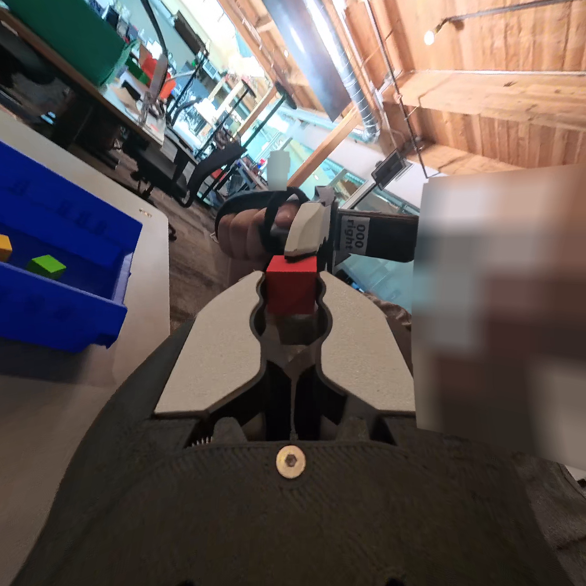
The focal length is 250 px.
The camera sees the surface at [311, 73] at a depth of 3.624 metres.
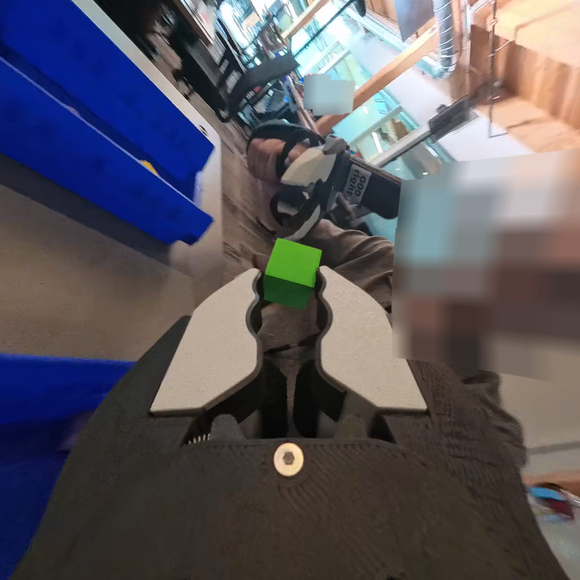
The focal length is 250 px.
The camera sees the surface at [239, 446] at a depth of 0.052 metres.
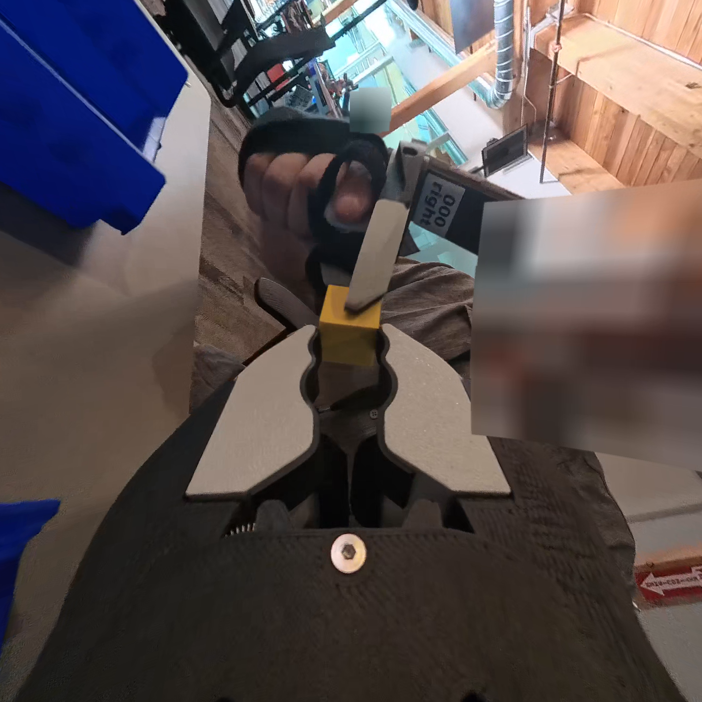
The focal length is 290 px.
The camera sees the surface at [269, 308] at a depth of 0.541 metres.
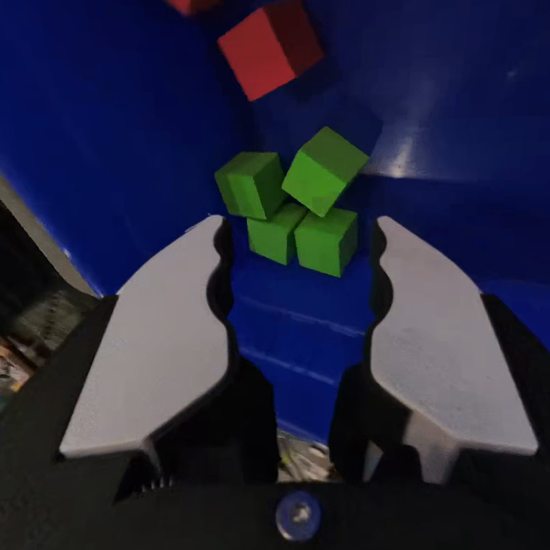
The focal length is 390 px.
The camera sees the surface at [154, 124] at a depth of 0.165 metres.
